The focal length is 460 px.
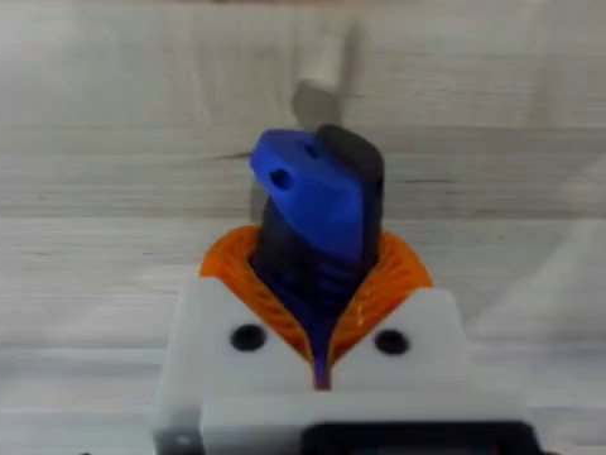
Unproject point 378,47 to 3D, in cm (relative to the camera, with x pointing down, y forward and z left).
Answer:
(-7.3, 18.6, -3.1)

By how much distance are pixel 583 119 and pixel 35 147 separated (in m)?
0.246

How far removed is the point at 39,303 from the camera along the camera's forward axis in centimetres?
25.9

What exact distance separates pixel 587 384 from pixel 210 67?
0.949ft

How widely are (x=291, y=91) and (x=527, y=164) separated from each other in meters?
0.115

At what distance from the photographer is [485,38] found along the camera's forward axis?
0.604 feet

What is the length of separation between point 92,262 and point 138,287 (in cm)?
2.7

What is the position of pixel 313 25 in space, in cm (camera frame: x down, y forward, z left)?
(-8.0, 18.2, -0.4)

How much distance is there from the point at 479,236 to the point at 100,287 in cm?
20.2

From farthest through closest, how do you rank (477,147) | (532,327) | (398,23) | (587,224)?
(532,327)
(587,224)
(477,147)
(398,23)

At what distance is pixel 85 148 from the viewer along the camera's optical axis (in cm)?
21.2

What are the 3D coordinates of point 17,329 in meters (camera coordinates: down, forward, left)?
(0.058, 0.268, 0.164)

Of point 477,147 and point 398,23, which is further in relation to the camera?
point 477,147

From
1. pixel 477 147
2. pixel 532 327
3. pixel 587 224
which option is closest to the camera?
pixel 477 147

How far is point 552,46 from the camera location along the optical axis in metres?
0.185

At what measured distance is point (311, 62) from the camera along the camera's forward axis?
0.190 meters

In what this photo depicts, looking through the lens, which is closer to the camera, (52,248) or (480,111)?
(480,111)

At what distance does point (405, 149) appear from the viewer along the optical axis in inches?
8.28

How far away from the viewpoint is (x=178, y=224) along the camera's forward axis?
0.761ft

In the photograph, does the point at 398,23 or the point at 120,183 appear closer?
the point at 398,23

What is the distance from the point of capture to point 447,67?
0.625 feet

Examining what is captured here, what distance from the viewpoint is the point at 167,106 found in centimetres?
20.1

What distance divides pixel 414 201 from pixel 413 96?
0.052 m
